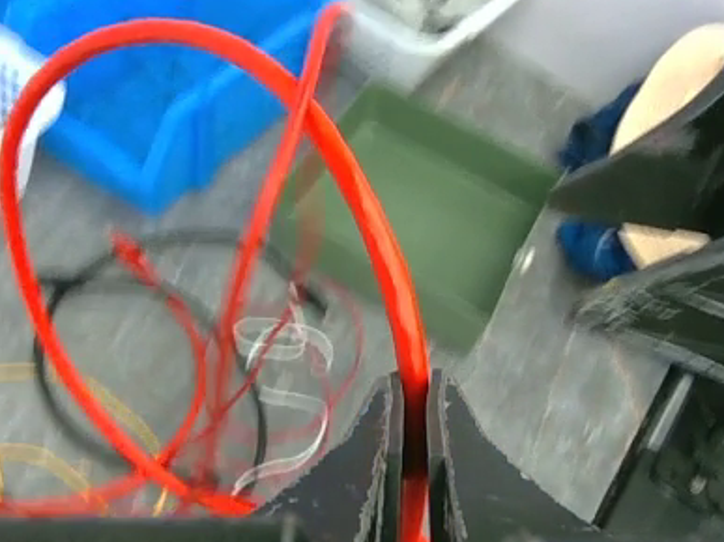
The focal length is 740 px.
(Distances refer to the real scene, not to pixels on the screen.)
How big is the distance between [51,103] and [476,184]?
0.366 meters

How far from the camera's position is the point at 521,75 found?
80.4 centimetres

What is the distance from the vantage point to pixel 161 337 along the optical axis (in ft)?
1.826

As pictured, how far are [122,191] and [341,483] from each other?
1.811 ft

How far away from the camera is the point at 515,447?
55.4 cm

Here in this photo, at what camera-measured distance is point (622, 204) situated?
0.331m

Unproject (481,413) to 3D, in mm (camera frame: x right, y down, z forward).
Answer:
(94, 112, 566)

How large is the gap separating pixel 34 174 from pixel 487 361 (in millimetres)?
397

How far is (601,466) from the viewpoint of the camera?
0.557m

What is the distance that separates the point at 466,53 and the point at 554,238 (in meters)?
0.253

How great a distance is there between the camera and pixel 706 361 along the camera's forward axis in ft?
0.823

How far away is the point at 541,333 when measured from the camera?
0.617 m

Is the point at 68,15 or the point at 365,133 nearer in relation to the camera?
the point at 68,15

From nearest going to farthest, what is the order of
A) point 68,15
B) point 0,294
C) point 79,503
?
1. point 79,503
2. point 0,294
3. point 68,15

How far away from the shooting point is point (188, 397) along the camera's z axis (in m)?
0.533

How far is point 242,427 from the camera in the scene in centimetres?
52.6

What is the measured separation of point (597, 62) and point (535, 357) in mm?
398

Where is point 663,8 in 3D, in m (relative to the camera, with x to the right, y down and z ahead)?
(0.311, -0.272, 0.738)

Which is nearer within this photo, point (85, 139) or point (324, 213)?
point (85, 139)

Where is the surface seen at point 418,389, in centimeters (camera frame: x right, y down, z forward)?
(1.0, 2.1, 12.9)

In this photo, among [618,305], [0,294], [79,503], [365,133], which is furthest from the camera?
[365,133]

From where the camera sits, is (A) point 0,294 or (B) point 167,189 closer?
(A) point 0,294

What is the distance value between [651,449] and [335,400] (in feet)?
0.844
